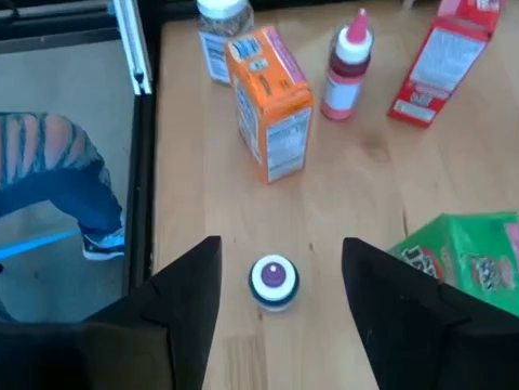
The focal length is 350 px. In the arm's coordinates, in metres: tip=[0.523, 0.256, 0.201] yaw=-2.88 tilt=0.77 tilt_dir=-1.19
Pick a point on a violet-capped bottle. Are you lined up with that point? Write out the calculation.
Violet-capped bottle: at (274, 278)
Spot straight below the gripper: (290, 300)
Error right in the image ≈ -0.009 m
Error up in the image ≈ 0.010 m
Image right, in the arm's axes = (cos(yaw), sin(yaw)) = (cos(-2.88), sin(-2.88)) = (-0.966, -0.259)
Image up, in the arm's axes = (-sin(yaw), cos(yaw)) = (0.259, -0.966)
Move = error right × image right + error up × image up = -0.009 × (-0.966, -0.259) + 0.010 × (0.259, -0.966) = (0.011, -0.007) m
New position = tip + move = (0.523, 0.256) + (0.011, -0.007) = (0.534, 0.249) m
Distance to move = √(0.011² + (-0.007)²) = 0.013 m
Lined up (within 0.02 m)? 0.013 < 0.02, so yes
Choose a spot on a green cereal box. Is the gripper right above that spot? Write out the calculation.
Green cereal box: at (470, 270)
Spot straight below the gripper: (290, 300)
Error right in the image ≈ 0.096 m
Error up in the image ≈ 0.010 m
Image right, in the arm's axes = (cos(yaw), sin(yaw)) = (cos(-2.88), sin(-2.88)) = (-0.966, -0.259)
Image up, in the arm's axes = (-sin(yaw), cos(yaw)) = (0.259, -0.966)
Move = error right × image right + error up × image up = 0.096 × (-0.966, -0.259) + 0.010 × (0.259, -0.966) = (-0.090, -0.035) m
New position = tip + move = (0.523, 0.256) + (-0.090, -0.035) = (0.433, 0.221) m
Distance to move = √((-0.090)² + (-0.035)²) = 0.097 m
Lined up (within 0.02 m)? 0.097 ≥ 0.02, so no
